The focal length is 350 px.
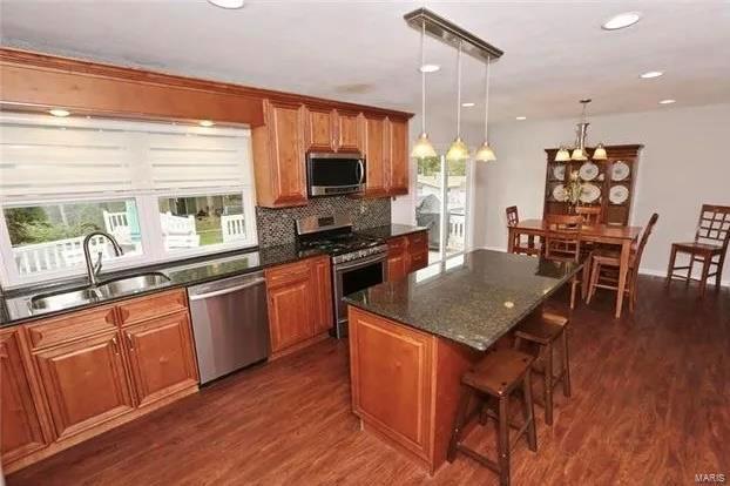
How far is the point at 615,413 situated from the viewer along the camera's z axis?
7.53ft

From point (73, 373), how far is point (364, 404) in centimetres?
173

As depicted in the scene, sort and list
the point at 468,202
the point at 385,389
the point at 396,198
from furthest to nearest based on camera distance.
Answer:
the point at 468,202
the point at 396,198
the point at 385,389

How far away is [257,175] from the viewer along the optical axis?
3285 mm

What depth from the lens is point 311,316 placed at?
128 inches

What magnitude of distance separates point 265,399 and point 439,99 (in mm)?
3312

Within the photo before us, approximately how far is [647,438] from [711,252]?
11.2 feet

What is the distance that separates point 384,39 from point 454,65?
76cm

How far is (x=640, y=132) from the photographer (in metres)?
4.97

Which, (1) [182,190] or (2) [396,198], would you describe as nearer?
(1) [182,190]

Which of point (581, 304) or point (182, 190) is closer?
point (182, 190)

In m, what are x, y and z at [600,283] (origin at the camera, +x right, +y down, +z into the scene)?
(2.99, 0.51, 4.48)

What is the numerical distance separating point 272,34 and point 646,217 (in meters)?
5.63

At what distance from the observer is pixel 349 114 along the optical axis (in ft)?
11.8

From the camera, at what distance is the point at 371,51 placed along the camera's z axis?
223cm

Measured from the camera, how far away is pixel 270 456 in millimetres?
2055

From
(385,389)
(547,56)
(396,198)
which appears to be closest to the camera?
(385,389)

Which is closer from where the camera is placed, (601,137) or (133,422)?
(133,422)

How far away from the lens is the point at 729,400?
2381 mm

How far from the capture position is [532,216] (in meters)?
6.16

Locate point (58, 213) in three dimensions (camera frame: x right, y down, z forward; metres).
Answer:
(-2.14, -0.21, 2.46)

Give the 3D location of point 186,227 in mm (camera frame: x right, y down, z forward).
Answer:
(-1568, -139, 3090)

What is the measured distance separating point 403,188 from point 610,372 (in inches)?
108
